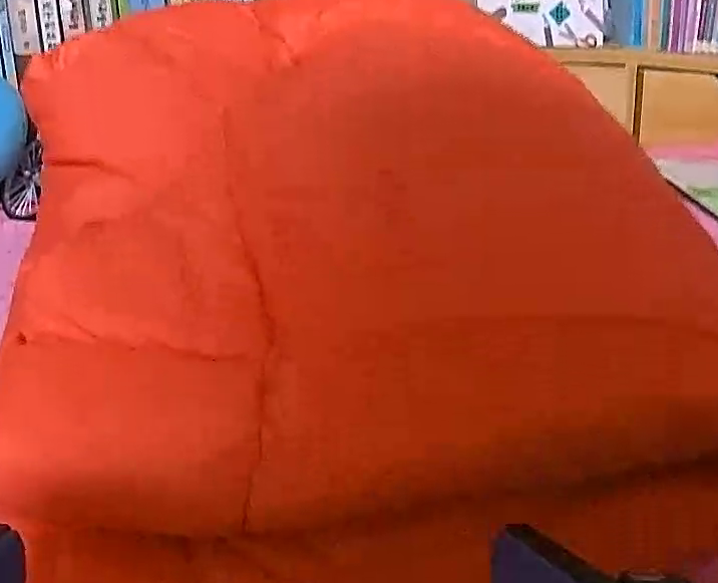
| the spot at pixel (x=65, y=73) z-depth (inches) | 9.4 |
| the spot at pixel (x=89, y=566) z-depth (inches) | 6.2 |
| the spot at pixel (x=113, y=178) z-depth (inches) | 8.1 |
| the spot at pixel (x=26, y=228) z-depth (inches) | 17.4 |
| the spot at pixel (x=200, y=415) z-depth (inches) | 6.0 |
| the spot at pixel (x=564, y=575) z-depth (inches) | 4.1 |
